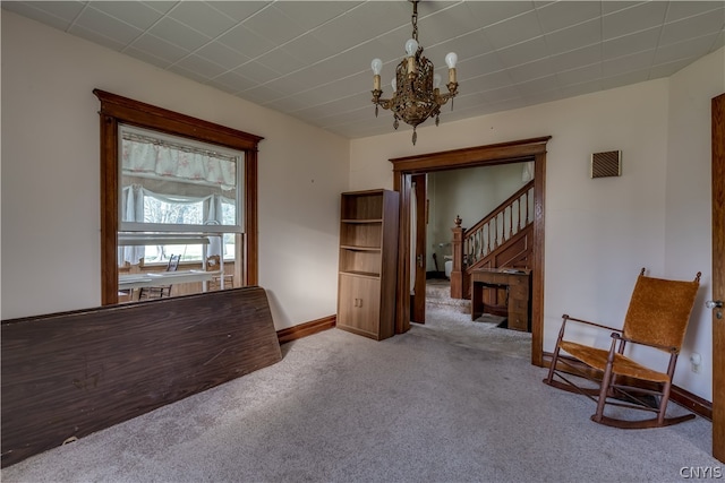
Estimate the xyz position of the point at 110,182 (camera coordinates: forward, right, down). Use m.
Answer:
(2.42, -1.87, -0.44)

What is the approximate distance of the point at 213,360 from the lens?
2.68 meters

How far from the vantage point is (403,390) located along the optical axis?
262 centimetres

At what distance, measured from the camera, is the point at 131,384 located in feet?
7.34

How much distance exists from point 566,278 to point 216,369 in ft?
10.6

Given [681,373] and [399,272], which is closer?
[681,373]

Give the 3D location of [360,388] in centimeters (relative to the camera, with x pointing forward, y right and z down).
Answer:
(265, -1, 120)

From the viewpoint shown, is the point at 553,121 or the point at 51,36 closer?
the point at 51,36

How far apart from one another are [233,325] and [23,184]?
1715 mm

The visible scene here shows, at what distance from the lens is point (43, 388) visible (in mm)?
1929

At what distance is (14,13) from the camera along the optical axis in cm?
200

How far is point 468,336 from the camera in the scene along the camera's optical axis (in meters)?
4.09

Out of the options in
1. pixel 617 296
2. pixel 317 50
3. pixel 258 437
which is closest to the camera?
pixel 258 437

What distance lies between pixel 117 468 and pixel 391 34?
301 centimetres

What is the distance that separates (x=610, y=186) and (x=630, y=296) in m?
0.97

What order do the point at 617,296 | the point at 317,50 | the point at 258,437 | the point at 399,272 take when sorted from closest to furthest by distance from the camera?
the point at 258,437
the point at 317,50
the point at 617,296
the point at 399,272

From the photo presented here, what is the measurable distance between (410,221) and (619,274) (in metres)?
2.28

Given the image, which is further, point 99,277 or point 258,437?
point 99,277

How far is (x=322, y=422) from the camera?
2162 millimetres

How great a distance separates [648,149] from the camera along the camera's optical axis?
271 centimetres

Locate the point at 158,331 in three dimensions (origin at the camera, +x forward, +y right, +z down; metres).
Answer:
(2.44, -1.53, 0.68)

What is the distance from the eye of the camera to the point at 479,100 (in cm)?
316

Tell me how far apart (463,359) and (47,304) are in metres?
3.42
